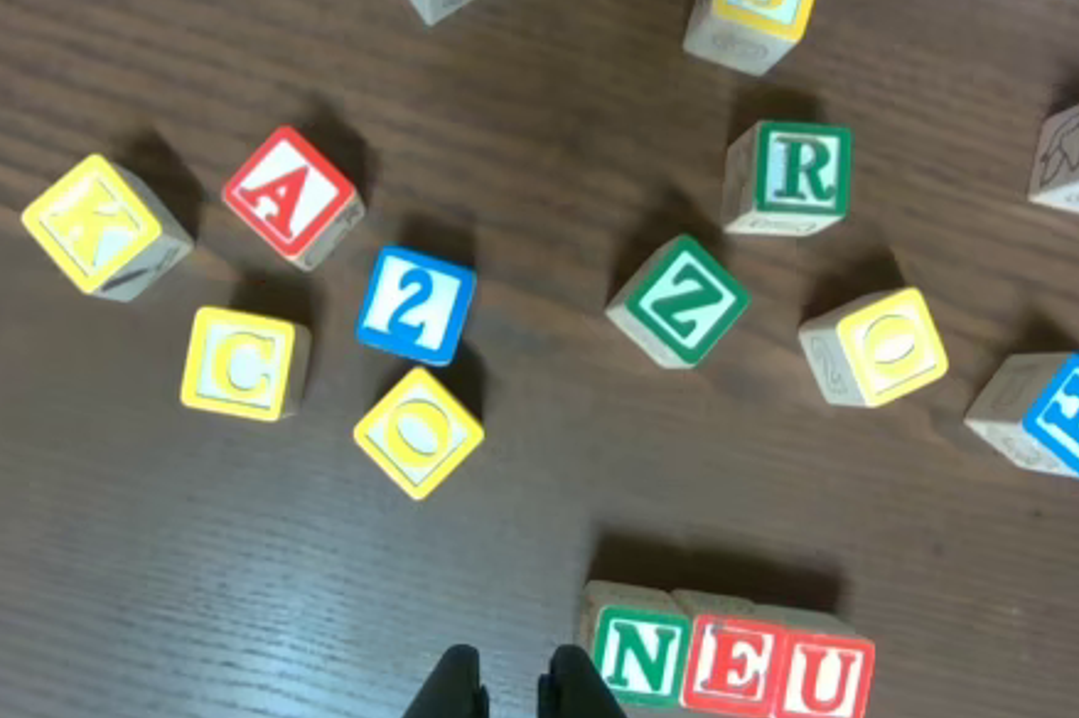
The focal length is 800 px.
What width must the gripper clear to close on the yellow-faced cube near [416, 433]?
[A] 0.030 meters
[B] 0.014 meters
A
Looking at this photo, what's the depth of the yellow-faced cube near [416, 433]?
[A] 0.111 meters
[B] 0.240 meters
B
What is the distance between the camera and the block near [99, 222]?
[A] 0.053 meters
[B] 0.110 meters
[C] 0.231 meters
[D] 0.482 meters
C
